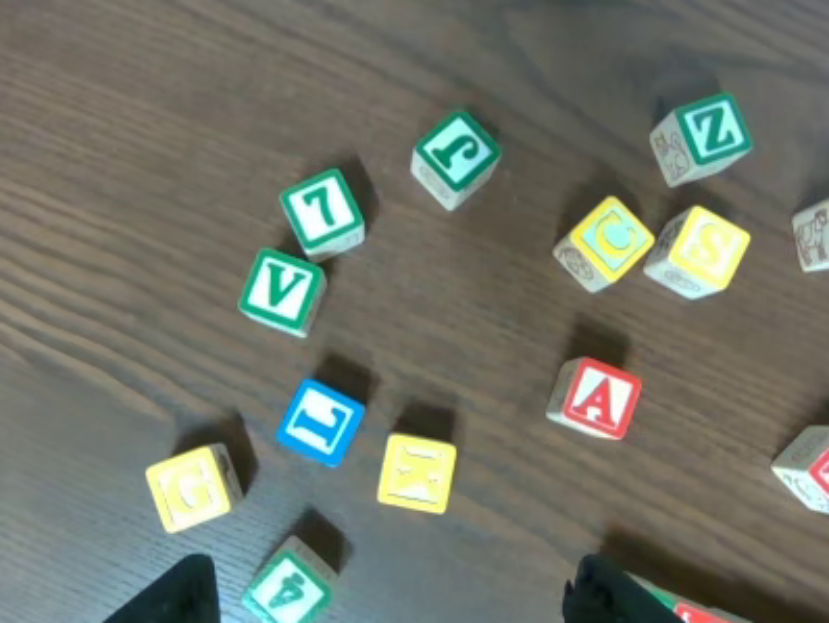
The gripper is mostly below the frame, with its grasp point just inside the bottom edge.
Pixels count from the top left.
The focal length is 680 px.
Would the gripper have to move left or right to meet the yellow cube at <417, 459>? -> In the photo, the yellow cube at <417, 459> is found to the right of the gripper.
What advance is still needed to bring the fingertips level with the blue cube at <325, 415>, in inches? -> The axial distance from the jaws to the blue cube at <325, 415> is 7.2 in.
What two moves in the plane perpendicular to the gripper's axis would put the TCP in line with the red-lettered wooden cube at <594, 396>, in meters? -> Aligning the claw with the red-lettered wooden cube at <594, 396> in the gripper frame takes 0.092 m to the right and 0.077 m down.
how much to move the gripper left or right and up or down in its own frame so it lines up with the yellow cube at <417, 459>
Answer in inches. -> The sideways and vertical offset from the gripper's axis to the yellow cube at <417, 459> is 0.5 in to the right and 3.9 in down.
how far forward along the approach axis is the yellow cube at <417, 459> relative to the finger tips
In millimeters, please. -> The approach-axis offset between the TCP and the yellow cube at <417, 459> is 175 mm.
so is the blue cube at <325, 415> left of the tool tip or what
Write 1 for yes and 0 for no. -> 1
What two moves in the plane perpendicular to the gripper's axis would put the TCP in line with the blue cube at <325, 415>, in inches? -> To line the gripper up with the blue cube at <325, 415> in its own frame, it should move 1.1 in to the left and 3.2 in down.
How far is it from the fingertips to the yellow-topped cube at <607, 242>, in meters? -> From the fingertips, the distance to the yellow-topped cube at <607, 242> comes to 0.247 m.
